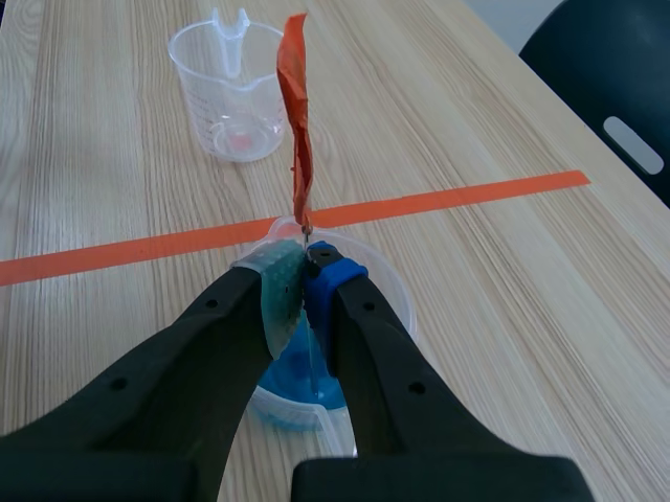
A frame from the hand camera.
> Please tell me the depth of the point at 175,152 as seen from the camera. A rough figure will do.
approx. 352 millimetres
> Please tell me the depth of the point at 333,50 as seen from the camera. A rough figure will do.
approx. 483 millimetres
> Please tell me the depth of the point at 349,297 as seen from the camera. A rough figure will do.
approx. 94 millimetres
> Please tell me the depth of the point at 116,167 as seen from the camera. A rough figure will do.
approx. 334 millimetres
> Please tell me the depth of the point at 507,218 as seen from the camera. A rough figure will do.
approx. 361 millimetres
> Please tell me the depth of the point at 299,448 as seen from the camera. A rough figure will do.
approx. 232 millimetres
